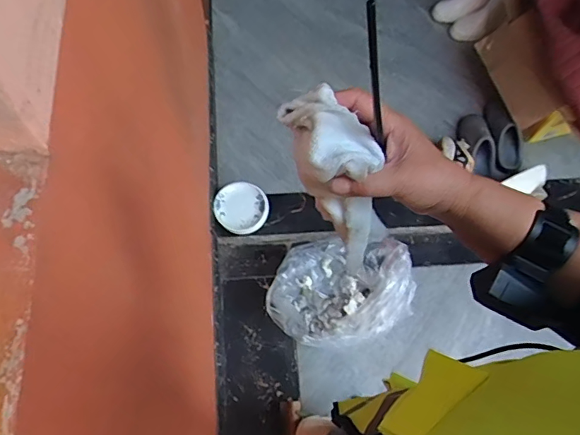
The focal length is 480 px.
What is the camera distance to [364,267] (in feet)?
4.694

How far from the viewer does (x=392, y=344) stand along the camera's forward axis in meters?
1.458

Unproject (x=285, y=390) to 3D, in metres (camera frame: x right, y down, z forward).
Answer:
(-0.013, 0.513, 1.423)

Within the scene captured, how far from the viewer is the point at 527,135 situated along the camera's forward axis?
156.6cm

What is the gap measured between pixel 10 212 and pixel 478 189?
13.54 inches

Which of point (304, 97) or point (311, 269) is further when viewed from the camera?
point (311, 269)

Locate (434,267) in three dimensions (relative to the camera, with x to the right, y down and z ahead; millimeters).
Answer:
(457, 160, 1521)

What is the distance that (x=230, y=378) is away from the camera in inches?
56.09

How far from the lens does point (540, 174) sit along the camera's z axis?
60.52 inches

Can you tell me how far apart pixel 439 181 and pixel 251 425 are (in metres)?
1.216

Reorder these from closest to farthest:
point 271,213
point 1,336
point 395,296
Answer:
1. point 1,336
2. point 395,296
3. point 271,213

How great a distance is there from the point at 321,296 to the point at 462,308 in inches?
17.65

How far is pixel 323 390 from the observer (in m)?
1.414

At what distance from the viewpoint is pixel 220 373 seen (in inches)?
55.44

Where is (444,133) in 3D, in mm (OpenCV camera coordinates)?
(561, -306, 1738)

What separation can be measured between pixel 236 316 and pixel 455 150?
0.868 metres

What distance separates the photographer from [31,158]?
348 mm

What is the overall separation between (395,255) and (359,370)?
0.356 m

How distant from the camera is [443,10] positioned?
1.733 metres

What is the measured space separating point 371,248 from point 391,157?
3.509 ft

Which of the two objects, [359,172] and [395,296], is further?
[395,296]

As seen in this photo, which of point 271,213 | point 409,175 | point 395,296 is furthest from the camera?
point 271,213

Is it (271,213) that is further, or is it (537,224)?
(271,213)
